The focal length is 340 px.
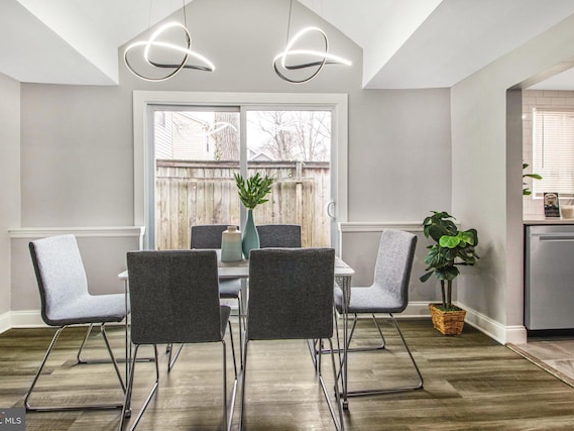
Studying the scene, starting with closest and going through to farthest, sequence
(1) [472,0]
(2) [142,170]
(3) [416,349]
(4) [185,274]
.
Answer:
(4) [185,274] → (1) [472,0] → (3) [416,349] → (2) [142,170]

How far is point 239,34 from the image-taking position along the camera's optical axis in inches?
121

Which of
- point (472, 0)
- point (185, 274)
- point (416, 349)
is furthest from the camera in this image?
point (416, 349)

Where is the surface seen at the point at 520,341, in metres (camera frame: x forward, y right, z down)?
(2.62, 1.76, 0.96)

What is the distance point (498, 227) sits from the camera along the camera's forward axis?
2.70 m

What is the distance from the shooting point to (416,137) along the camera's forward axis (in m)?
3.26

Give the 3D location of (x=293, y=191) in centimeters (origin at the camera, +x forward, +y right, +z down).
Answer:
(328, 6, -23)

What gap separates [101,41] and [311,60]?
70.0 inches

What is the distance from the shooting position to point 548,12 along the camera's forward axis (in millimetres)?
2013

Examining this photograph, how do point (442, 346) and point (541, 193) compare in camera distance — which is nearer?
point (442, 346)

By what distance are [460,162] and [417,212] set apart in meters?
0.59

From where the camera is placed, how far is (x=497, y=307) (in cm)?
272

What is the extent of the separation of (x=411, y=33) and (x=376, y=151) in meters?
1.15

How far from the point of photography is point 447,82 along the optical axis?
3.13m

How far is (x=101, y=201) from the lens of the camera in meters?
3.04

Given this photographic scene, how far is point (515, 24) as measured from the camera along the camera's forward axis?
2147 mm

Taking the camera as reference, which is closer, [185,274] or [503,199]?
[185,274]

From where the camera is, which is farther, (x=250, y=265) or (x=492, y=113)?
(x=492, y=113)

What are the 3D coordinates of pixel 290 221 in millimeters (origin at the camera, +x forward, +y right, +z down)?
(3306, 27, 59)

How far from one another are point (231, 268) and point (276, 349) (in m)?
0.94

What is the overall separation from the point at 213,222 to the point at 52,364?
1609mm

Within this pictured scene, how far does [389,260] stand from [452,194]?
4.76ft

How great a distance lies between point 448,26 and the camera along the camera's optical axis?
7.05 ft
